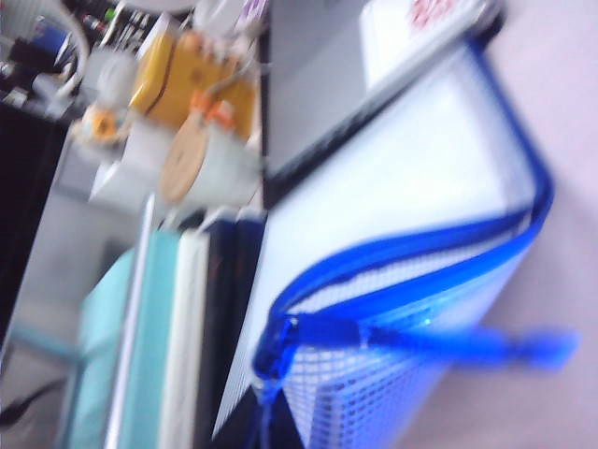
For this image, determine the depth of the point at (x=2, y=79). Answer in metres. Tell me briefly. Relative to the camera, the point at (x=2, y=79) sits at a depth of 3.792 m.
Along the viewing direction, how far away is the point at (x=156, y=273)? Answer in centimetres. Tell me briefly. The distance between the lens and the point at (x=156, y=273) is 38.4 cm.
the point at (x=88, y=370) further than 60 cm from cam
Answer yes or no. No.
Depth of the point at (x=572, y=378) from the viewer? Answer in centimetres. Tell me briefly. In camera coordinates, the point at (x=572, y=378) has a depth of 18.8 cm.
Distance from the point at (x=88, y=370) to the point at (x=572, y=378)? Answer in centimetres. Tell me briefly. Measured in 3D, the distance from the point at (x=572, y=378) to the point at (x=88, y=370) is 40.2 cm.
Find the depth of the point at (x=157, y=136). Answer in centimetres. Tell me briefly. Measured from the camera, the point at (x=157, y=136) is 51.2 cm away.
